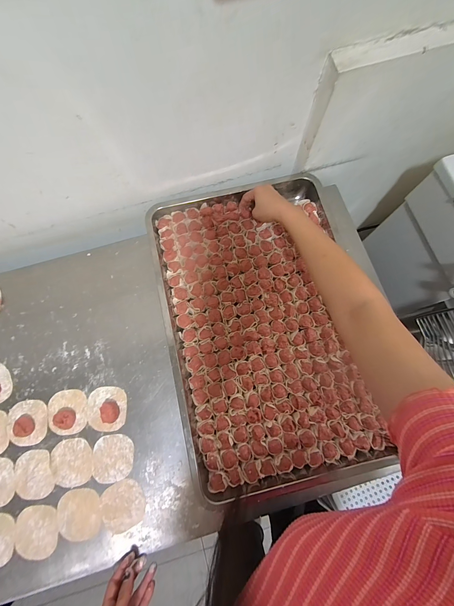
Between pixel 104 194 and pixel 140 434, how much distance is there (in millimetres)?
476

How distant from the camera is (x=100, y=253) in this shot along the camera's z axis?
0.580 metres

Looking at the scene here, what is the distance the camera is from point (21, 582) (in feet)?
1.446

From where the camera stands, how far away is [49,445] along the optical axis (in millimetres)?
491

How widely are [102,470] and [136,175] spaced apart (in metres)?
0.560

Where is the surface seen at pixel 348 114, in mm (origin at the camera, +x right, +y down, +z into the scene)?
(216, -335, 450)

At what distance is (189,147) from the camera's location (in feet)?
1.470

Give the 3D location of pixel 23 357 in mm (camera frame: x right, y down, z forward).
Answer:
(-427, 115, 531)

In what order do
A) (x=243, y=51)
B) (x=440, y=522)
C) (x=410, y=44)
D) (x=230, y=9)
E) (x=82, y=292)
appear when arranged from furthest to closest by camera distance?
(x=82, y=292) > (x=410, y=44) > (x=243, y=51) > (x=230, y=9) > (x=440, y=522)

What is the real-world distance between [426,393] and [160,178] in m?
0.527

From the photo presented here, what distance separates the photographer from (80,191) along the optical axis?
478mm

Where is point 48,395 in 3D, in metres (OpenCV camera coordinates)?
(-0.362, 0.188, 0.512)

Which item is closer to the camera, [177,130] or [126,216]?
[177,130]

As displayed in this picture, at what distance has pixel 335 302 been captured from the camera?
1.181 ft

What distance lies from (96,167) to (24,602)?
1647 millimetres

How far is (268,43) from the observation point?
341 millimetres

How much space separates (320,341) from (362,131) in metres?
0.426

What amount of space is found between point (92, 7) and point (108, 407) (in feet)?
1.857

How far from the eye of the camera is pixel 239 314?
51.1 cm

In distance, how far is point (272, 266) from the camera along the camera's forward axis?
21.19 inches

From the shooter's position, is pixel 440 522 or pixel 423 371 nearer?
pixel 440 522

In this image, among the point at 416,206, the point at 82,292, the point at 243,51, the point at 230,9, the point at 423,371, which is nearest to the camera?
the point at 423,371

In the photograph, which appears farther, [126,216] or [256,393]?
[126,216]
